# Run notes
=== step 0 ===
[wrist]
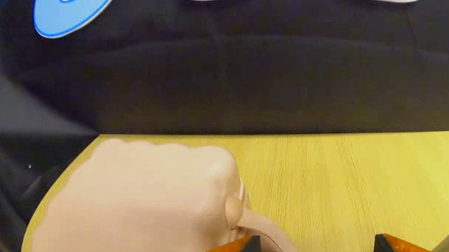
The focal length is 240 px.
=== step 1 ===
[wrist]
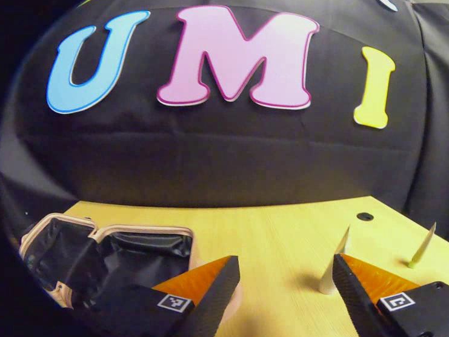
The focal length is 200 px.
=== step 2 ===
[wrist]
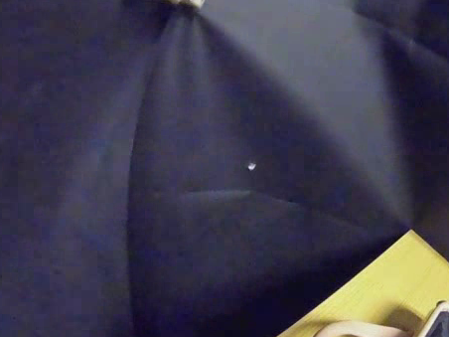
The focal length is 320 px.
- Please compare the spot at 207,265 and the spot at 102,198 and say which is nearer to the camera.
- the spot at 102,198
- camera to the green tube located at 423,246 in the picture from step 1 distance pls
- approximately 19 cm
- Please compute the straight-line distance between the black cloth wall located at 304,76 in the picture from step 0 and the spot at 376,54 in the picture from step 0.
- approximately 13 cm
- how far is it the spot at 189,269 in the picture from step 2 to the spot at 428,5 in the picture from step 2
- approximately 53 cm
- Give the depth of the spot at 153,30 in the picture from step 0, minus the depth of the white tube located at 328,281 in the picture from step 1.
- 15 cm
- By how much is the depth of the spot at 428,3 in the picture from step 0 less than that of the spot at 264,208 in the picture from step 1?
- 31 cm
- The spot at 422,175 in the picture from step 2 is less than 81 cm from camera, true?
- yes
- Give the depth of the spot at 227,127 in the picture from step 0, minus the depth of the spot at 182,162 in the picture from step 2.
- 7 cm
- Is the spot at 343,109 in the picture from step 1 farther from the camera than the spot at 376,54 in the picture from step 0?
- yes
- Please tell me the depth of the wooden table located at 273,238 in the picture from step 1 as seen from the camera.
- approximately 40 cm
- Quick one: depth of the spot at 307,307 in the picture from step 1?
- approximately 20 cm
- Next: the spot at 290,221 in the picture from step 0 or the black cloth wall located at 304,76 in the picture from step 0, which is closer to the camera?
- the spot at 290,221 in the picture from step 0
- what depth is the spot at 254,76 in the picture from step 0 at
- approximately 38 cm
